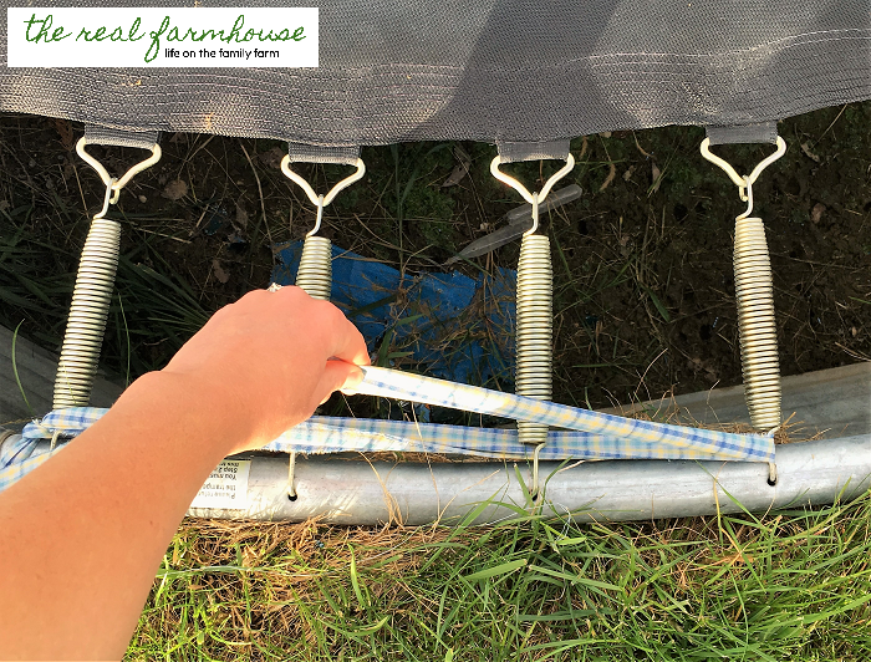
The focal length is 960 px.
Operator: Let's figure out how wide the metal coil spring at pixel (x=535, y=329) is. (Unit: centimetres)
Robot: 2.2 centimeters.
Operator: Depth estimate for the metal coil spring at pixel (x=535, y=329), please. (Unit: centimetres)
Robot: 60.6 centimeters.
